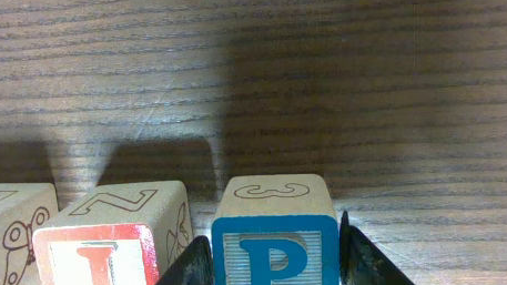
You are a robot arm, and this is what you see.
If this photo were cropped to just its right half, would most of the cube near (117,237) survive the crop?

no

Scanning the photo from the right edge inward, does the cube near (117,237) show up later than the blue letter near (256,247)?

yes

